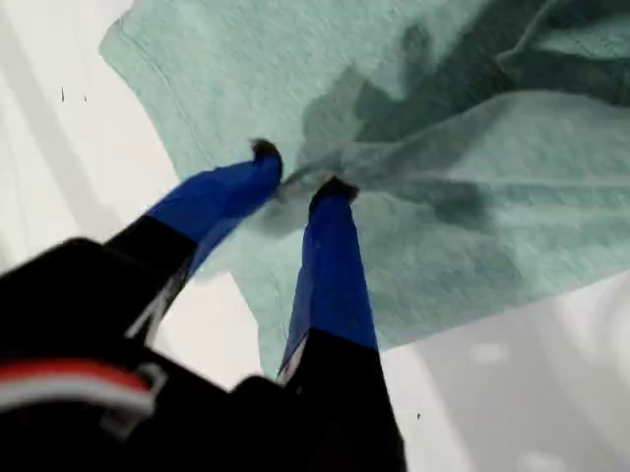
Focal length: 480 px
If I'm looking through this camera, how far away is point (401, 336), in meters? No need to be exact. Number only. 0.21
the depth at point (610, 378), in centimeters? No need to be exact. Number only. 18
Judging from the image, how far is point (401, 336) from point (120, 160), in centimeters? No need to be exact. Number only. 22
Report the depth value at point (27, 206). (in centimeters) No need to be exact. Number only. 41
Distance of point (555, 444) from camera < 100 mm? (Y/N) N
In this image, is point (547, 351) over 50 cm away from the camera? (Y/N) N
